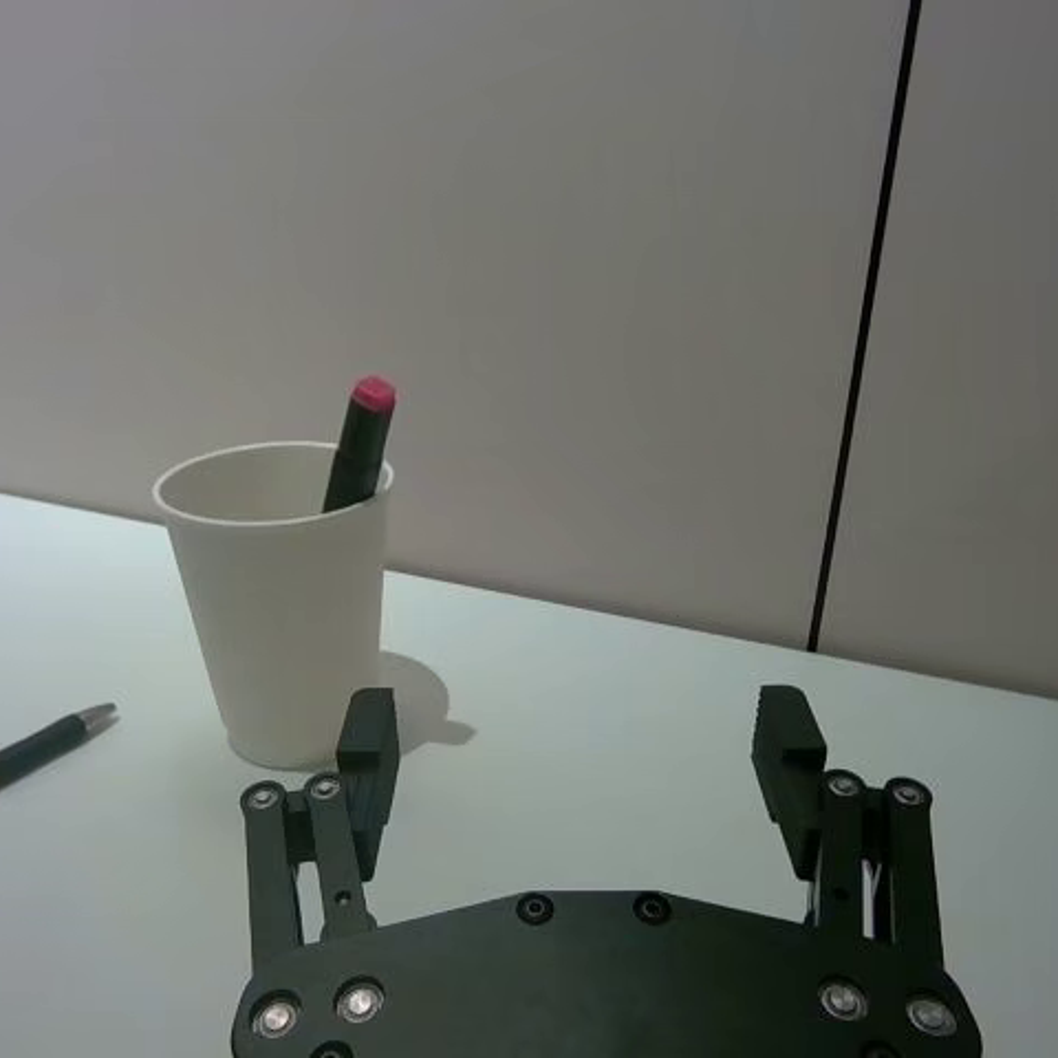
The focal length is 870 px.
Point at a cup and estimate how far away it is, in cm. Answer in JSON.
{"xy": [281, 574], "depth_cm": 29.4}
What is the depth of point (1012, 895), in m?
0.294
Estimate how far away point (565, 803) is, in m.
0.330
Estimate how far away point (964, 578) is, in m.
0.397
